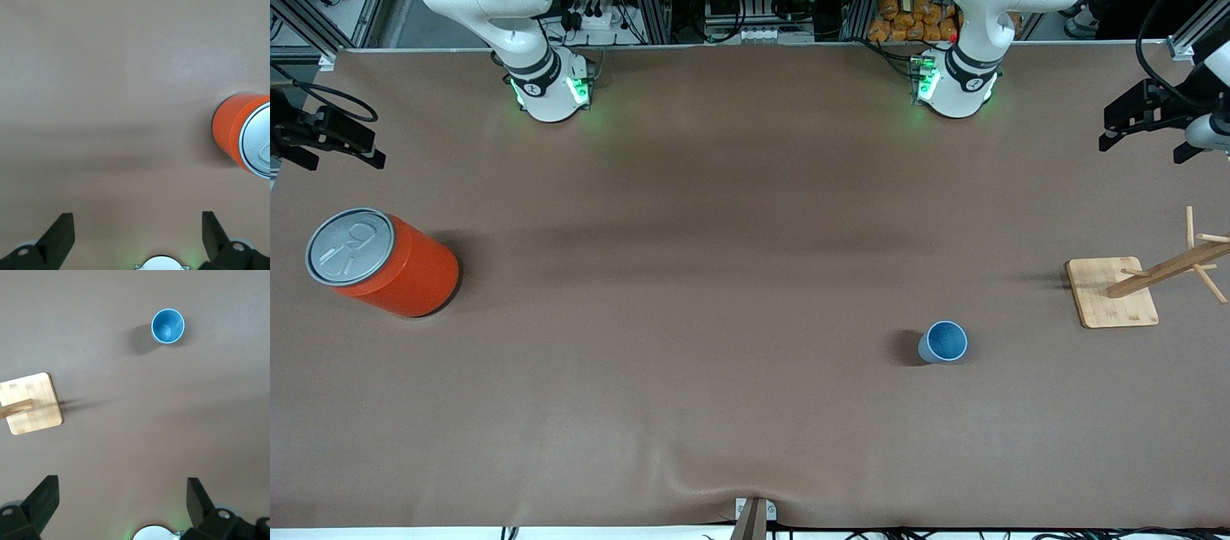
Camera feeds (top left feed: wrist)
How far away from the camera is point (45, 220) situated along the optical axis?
75.0cm

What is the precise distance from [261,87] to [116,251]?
2.254 feet

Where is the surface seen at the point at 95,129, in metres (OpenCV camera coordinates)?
(-0.116, -0.016, 0.662)

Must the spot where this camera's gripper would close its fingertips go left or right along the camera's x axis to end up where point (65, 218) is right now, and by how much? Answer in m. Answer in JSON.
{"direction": "left", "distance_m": 0.050}

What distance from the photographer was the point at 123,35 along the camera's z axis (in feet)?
1.959

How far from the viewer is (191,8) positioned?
0.560 m

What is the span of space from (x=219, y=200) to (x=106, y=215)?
366 millimetres

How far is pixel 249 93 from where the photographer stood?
0.534 m

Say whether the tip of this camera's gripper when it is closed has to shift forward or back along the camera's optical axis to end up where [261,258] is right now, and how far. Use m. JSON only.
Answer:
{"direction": "back", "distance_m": 0.065}

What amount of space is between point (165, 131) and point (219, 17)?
1.102 ft

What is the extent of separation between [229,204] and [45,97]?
0.648 metres

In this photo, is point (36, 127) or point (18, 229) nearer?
point (36, 127)

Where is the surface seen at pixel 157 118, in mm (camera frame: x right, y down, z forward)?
(65, -48, 631)

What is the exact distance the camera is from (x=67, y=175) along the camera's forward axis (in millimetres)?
705

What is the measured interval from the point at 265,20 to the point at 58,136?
0.667m

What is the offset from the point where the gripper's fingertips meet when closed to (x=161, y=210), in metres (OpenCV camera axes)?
(0.081, 0.181, 0.524)

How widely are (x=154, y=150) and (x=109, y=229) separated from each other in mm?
310

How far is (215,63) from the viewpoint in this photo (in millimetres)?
579

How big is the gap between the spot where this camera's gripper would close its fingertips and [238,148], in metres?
0.333

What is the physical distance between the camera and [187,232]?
0.691 meters

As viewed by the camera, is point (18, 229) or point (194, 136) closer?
point (194, 136)

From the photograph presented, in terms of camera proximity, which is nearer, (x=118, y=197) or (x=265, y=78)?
(x=265, y=78)

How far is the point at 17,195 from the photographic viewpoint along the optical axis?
744mm

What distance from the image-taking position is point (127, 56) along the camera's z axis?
607 millimetres

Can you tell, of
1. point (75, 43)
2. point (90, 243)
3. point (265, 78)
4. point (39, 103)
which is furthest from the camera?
point (90, 243)

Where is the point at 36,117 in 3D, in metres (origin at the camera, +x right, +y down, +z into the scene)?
(-0.295, -0.052, 0.679)

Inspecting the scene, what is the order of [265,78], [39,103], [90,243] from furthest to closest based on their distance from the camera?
1. [90,243]
2. [39,103]
3. [265,78]
